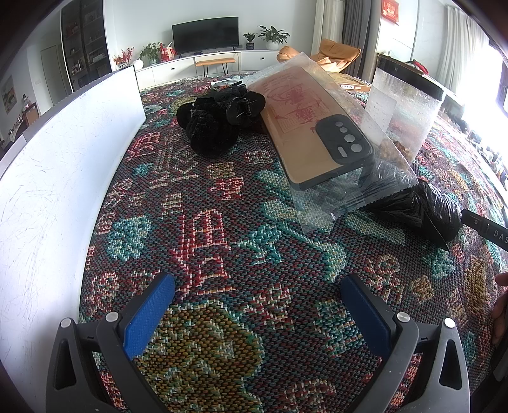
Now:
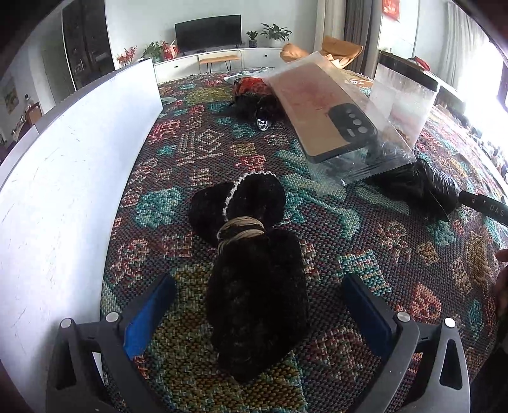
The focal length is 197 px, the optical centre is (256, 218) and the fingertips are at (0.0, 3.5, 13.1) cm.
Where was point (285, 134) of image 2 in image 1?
[269, 149]
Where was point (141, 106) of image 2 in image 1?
[118, 119]
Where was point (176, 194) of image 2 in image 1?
[146, 223]
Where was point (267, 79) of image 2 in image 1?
[250, 85]
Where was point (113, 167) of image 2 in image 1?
[90, 185]
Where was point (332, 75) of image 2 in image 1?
[321, 81]
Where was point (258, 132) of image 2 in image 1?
[240, 148]
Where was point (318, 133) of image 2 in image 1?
[303, 153]
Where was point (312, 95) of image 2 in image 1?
[298, 105]
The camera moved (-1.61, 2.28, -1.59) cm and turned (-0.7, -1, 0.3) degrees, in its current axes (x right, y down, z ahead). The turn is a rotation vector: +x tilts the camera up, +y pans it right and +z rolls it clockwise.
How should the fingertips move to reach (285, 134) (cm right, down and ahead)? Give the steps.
In image 1: (269, 149)
Lens distortion: too large to triangulate
Depth by eye ≈ 20.5 cm
Right of the camera ≈ 3.3 cm
Down from the camera ≈ -9.5 cm
Offset = (right, down, depth) − fingertips = (3.3, -9.5, 20.5) − (0.0, 3.5, 13.1) = (3.3, -13.0, 7.4) cm
Between the fingers? no
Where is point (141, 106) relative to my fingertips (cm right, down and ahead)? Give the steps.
In image 1: (118, 119)
Lens distortion: too large to triangulate
Depth by eye ≈ 18.6 cm
Right of the camera ≈ -14.5 cm
Down from the camera ≈ -14.2 cm
Offset = (right, down, depth) − fingertips = (-14.5, -14.2, 18.6) − (0.0, 3.5, 13.1) = (-14.5, -17.7, 5.5) cm
Between the fingers? no
